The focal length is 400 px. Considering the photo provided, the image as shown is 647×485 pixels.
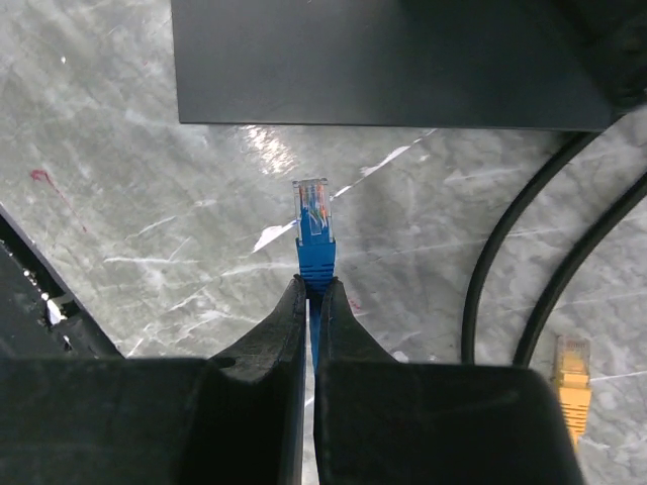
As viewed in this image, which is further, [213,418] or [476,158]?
[476,158]

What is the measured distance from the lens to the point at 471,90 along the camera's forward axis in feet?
0.523

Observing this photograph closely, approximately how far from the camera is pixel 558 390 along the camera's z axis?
17.9cm

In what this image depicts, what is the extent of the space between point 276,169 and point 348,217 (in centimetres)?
4.0

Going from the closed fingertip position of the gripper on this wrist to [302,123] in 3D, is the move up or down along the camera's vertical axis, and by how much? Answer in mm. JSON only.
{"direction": "up", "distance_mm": 70}

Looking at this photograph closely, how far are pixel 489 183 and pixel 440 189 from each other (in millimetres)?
21

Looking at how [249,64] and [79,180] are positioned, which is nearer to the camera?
[249,64]

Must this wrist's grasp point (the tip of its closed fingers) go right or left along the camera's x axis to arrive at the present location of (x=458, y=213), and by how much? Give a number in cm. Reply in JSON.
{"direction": "right", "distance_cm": 6.1}

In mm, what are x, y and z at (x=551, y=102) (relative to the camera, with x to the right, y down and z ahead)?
(87, -54, 155)

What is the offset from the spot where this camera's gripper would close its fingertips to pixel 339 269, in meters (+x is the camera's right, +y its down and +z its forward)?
(0.009, -0.005, 0.041)

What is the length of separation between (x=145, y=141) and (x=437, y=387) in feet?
0.634

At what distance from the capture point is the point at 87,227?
0.673ft

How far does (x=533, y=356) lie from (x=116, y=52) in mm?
239

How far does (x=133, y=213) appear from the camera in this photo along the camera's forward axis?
0.199m

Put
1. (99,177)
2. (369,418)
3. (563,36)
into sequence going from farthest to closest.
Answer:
(99,177), (563,36), (369,418)

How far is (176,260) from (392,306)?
11.1 centimetres

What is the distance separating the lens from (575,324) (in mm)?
180

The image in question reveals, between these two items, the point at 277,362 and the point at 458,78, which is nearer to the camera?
the point at 277,362

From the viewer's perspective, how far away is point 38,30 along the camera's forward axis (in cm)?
18.3

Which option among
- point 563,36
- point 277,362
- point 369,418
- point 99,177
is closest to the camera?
point 369,418

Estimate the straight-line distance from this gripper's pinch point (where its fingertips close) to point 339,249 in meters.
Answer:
0.042

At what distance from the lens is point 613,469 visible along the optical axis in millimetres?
195

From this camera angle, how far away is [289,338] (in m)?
0.089

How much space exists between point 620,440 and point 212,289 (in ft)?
0.699

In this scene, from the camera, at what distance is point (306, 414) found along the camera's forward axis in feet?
0.163

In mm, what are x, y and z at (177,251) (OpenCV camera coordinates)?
(-78, 5, 200)

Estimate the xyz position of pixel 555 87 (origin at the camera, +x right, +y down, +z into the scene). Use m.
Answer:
(0.088, -0.060, 0.154)
